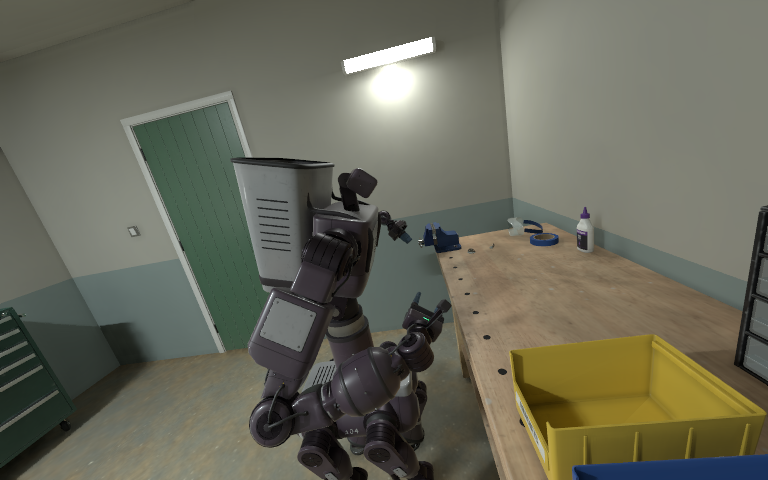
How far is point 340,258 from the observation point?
636 millimetres

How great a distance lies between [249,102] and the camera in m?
1.915

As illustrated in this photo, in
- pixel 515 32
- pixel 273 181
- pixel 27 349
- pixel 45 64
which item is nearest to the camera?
pixel 273 181

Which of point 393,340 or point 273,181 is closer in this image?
point 273,181

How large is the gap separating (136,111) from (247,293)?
1.575m

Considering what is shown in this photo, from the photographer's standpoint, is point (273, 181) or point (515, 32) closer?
point (273, 181)

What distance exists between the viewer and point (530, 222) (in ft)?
4.790

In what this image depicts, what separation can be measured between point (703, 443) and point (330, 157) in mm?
2005

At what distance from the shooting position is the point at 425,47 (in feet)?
5.522

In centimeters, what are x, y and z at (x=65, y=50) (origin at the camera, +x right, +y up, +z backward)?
(-222.8, 132.6, -191.4)

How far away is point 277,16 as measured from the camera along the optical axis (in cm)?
175.5

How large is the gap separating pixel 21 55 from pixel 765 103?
3.754 metres

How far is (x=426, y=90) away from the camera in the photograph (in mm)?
1808

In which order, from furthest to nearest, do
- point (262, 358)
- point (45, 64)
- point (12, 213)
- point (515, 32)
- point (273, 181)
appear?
point (12, 213), point (45, 64), point (515, 32), point (273, 181), point (262, 358)

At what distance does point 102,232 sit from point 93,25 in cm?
150.7

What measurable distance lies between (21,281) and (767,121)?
3964mm

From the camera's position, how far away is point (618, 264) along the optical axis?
3.035 feet

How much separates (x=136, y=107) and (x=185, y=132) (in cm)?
37.8

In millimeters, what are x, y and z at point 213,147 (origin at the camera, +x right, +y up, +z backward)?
(-1263, 685, -2026)

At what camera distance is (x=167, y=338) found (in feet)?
8.401

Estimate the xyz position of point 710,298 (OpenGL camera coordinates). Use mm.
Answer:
(814, -146, -682)

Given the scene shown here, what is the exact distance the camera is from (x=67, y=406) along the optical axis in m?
1.924
